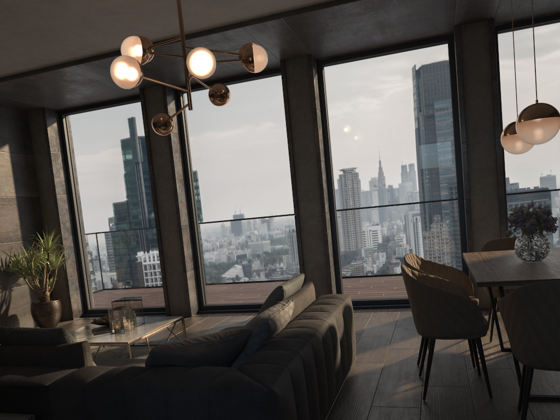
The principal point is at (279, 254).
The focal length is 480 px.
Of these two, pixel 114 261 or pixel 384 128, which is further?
pixel 114 261

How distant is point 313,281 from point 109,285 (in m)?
3.14

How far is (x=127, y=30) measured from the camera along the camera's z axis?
4461 millimetres

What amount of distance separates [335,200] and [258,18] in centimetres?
227

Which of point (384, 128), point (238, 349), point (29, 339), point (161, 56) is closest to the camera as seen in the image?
point (238, 349)

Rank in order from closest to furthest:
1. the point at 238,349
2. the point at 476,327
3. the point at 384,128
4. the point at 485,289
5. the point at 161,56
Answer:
the point at 238,349
the point at 476,327
the point at 485,289
the point at 161,56
the point at 384,128

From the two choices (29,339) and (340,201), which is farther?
(340,201)

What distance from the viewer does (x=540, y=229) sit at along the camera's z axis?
3.12 m

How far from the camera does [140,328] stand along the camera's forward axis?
446cm

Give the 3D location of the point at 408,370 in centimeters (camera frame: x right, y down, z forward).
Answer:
(96, 87, 360)

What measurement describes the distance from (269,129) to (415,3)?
7.50ft

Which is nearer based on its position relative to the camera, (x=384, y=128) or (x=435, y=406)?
(x=435, y=406)

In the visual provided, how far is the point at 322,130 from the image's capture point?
5.80 metres

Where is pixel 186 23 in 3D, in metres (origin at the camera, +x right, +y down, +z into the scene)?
(-0.86, -2.11, 4.43)

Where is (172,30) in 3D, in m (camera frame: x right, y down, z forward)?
(-1.02, -2.11, 4.56)

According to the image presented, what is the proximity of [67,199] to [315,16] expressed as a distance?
4.49 metres

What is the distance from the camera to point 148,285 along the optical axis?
22.5 feet

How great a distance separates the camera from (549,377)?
321 centimetres

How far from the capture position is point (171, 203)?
629 cm

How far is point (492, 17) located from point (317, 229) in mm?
2844

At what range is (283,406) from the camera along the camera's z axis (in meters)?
1.98

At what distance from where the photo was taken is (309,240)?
228 inches

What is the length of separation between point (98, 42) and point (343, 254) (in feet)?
11.5
